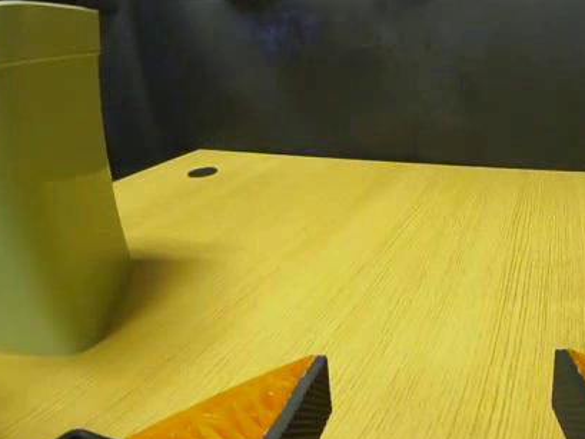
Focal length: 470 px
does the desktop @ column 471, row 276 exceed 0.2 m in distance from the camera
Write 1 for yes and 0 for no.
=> 1
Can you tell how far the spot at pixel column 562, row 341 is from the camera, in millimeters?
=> Approximately 267 mm.
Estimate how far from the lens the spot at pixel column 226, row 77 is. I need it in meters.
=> Close to 0.895 m.
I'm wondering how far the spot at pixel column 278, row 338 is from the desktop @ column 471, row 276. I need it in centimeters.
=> Straight line: 17.7 cm.
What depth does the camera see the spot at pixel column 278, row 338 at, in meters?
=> It's roughly 0.336 m from the lens.
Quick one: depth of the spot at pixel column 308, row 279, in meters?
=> I'd estimate 0.414 m.
